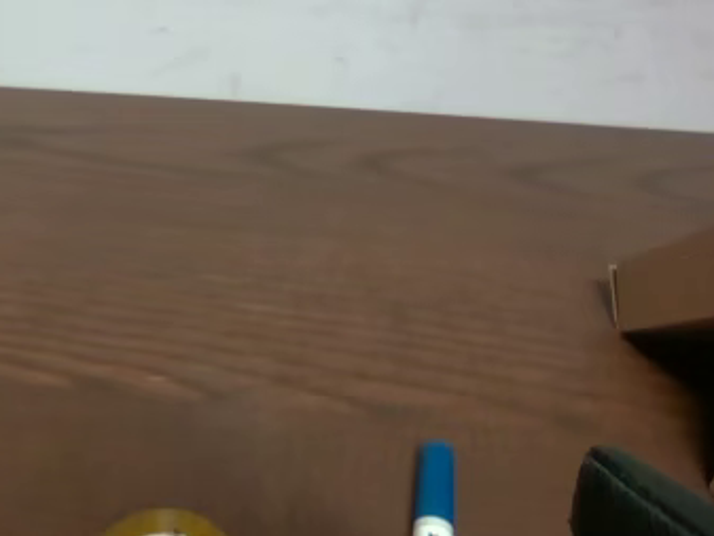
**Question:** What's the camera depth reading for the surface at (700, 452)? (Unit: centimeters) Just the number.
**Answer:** 33.1

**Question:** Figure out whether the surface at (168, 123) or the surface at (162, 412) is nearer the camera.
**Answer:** surface at (162, 412)

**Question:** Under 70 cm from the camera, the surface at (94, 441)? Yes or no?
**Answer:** Yes.

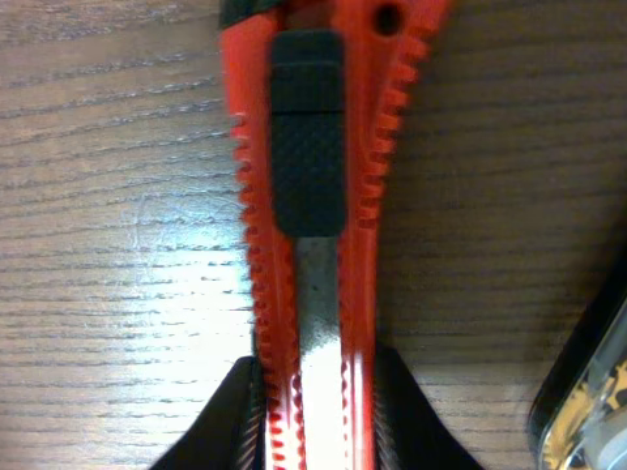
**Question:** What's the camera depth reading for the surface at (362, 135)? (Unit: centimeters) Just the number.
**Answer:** 7.2

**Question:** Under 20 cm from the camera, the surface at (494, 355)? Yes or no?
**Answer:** Yes.

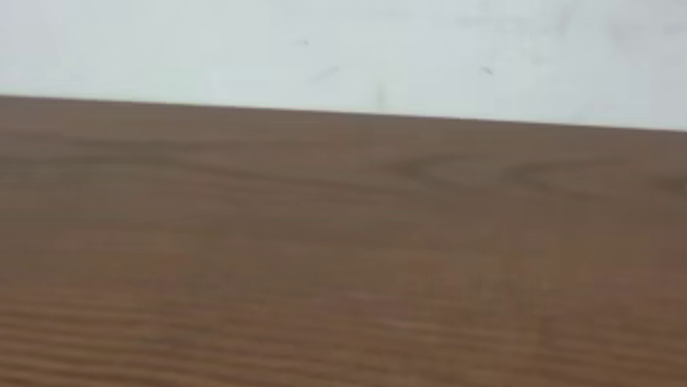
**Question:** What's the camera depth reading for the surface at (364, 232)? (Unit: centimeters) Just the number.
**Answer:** 45.0

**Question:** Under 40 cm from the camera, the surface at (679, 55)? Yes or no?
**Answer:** No.

